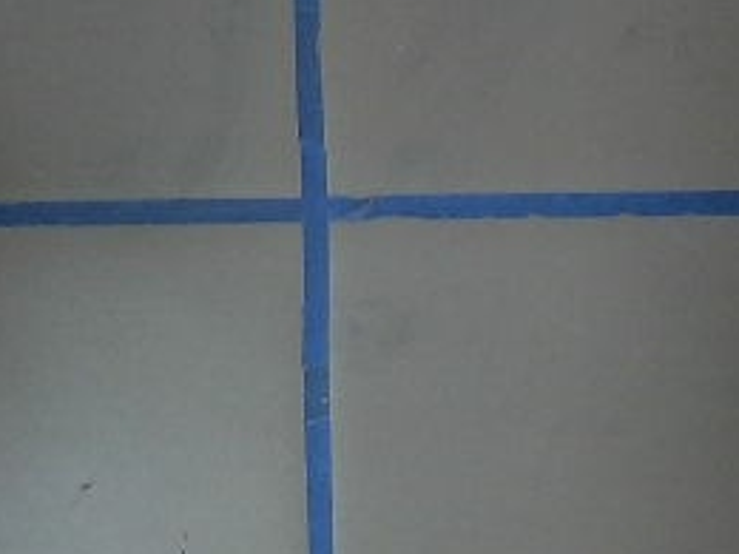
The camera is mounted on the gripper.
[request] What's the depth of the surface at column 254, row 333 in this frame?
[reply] The range from the camera to the surface at column 254, row 333 is 52.8 centimetres.
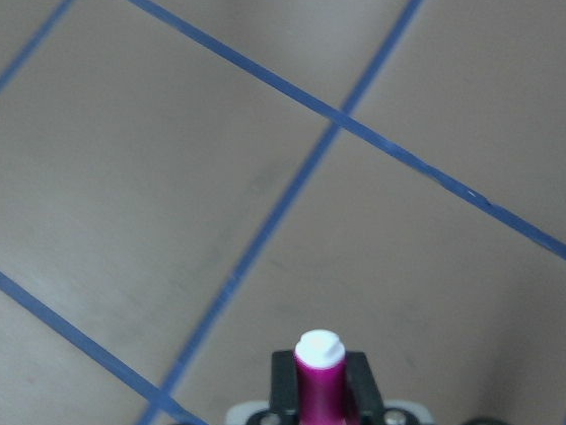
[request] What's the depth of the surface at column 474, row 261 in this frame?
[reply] The range from the camera to the surface at column 474, row 261 is 33.3 centimetres.
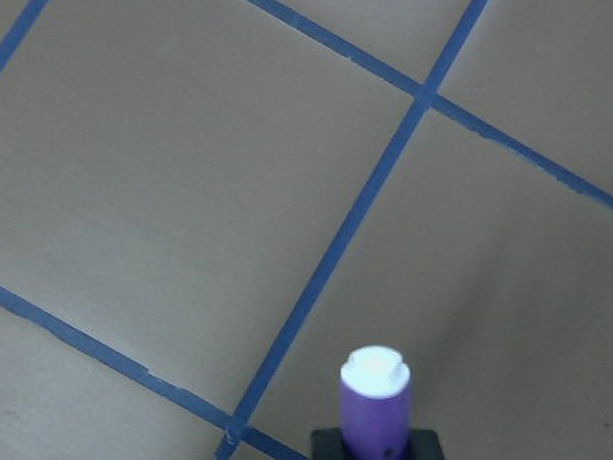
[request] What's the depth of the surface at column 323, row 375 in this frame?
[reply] The range from the camera to the surface at column 323, row 375 is 38.8 centimetres.
